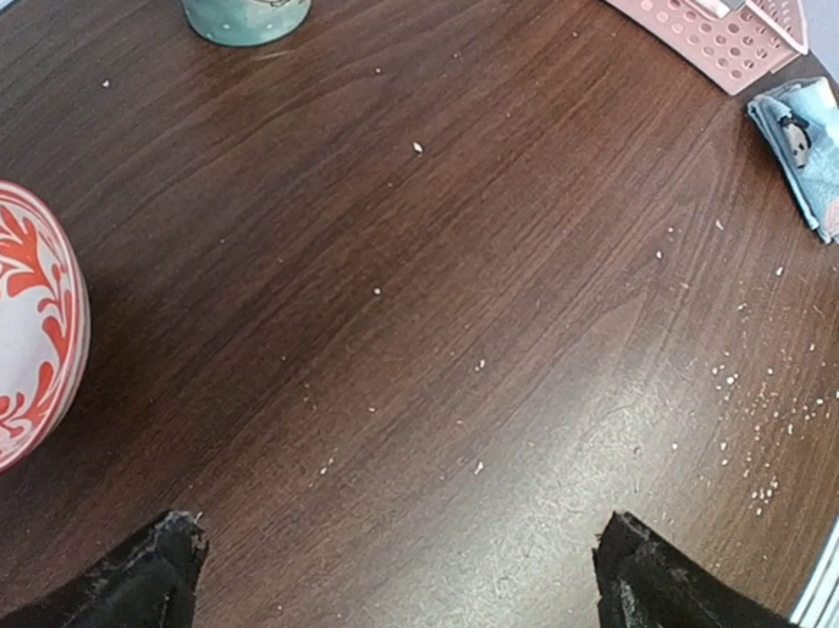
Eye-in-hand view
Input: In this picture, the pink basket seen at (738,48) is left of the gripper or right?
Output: Right.
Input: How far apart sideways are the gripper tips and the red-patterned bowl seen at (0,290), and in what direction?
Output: Left by 18.0 cm.
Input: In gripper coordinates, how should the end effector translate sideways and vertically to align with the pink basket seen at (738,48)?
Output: Right by 25.1 cm; up by 14.5 cm.
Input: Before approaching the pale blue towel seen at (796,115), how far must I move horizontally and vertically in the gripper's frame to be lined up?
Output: Right by 31.1 cm; up by 10.4 cm.
